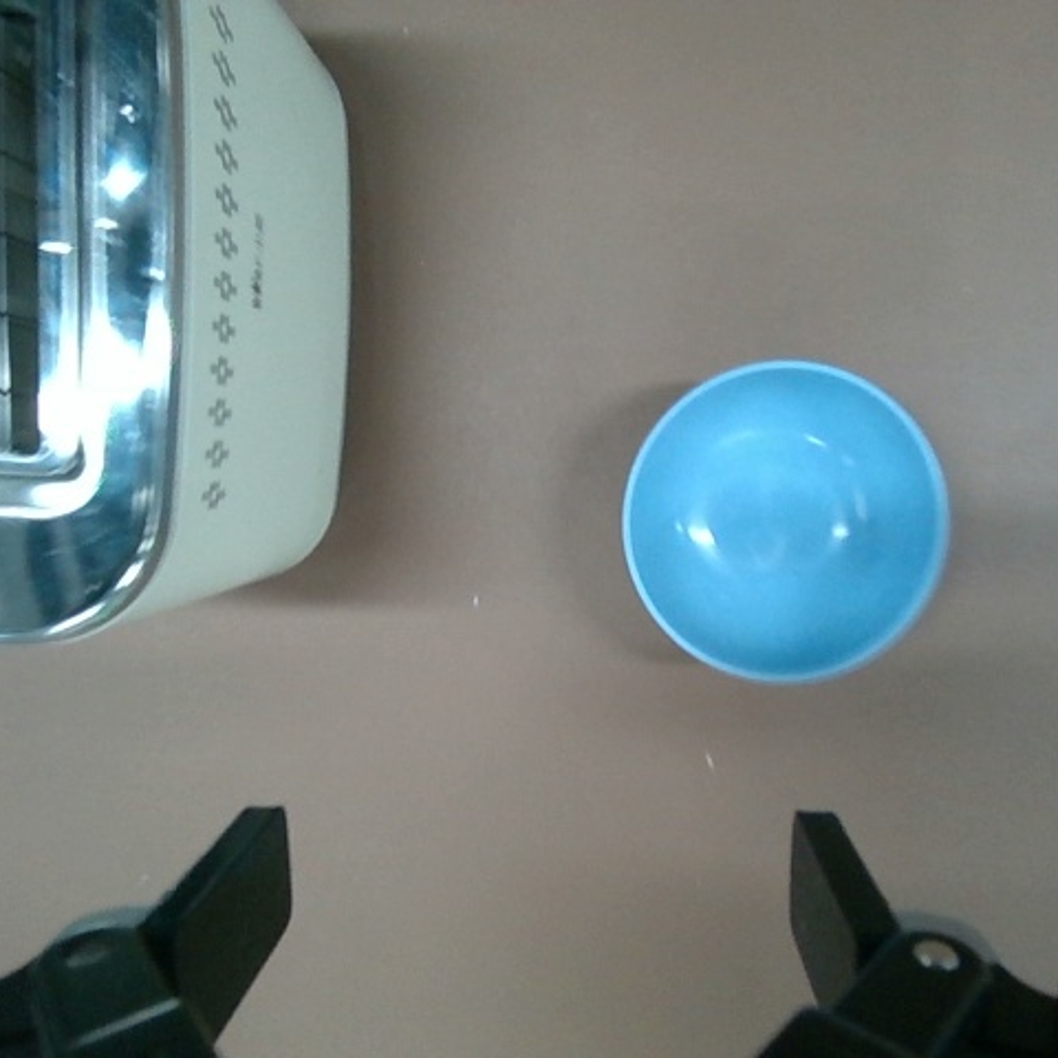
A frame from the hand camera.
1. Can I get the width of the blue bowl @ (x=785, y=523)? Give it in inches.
5.4 inches
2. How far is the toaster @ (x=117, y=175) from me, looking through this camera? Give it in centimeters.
23.4 centimeters
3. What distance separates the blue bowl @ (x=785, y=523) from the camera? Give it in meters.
0.399 meters
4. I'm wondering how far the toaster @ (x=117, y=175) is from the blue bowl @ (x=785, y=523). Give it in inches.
11.5 inches
